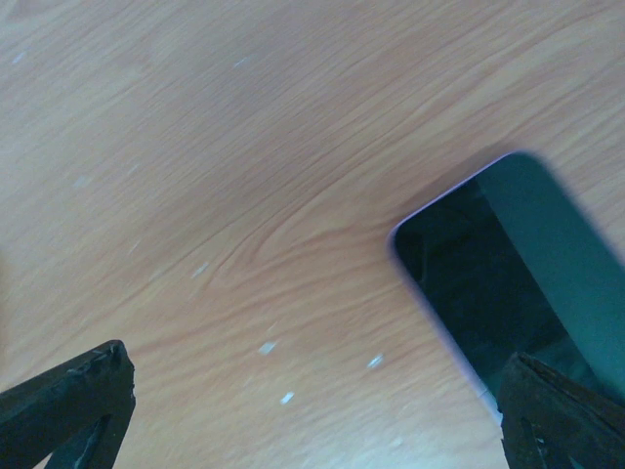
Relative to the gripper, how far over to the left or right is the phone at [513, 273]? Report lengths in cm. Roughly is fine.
8 centimetres right
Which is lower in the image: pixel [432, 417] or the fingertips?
pixel [432, 417]
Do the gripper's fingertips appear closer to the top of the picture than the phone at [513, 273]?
no
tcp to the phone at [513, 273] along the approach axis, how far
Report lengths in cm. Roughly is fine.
6 centimetres
